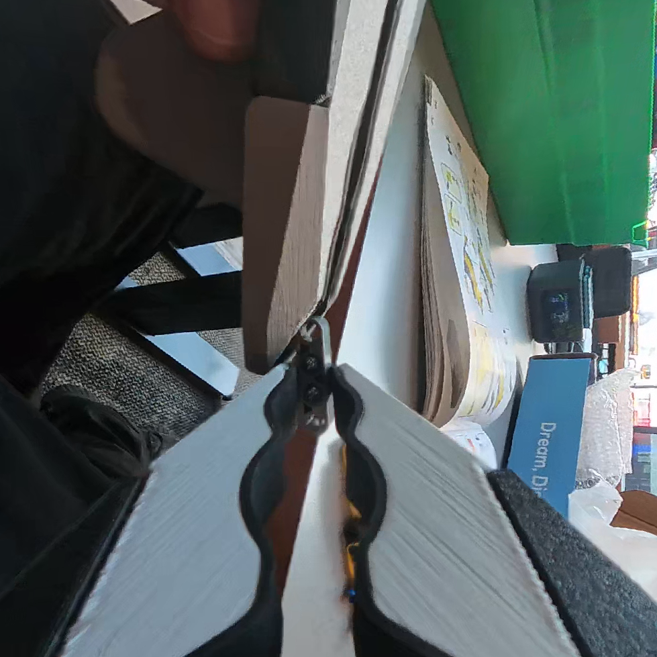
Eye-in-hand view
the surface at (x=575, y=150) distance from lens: 377 mm
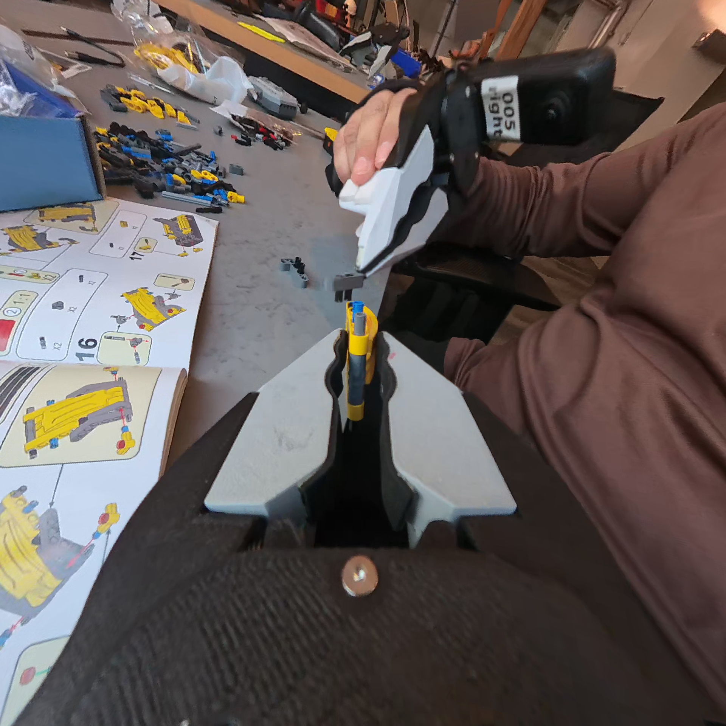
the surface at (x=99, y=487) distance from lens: 106 mm
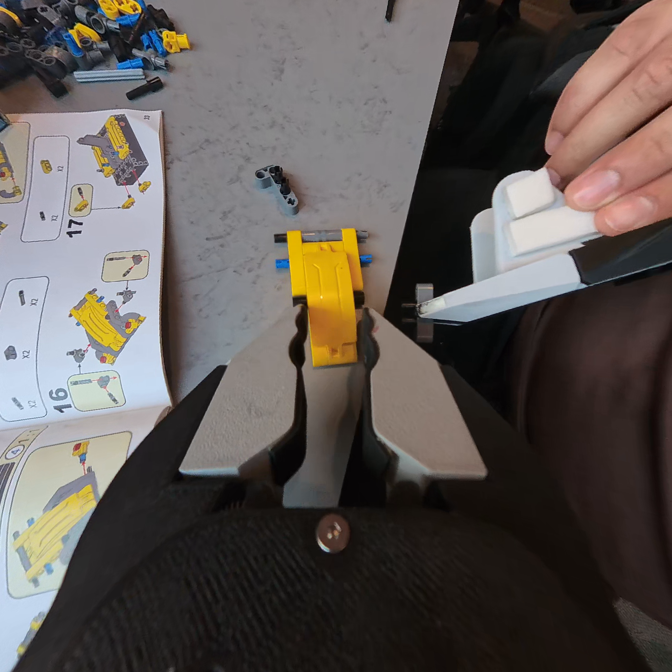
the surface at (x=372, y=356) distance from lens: 102 mm
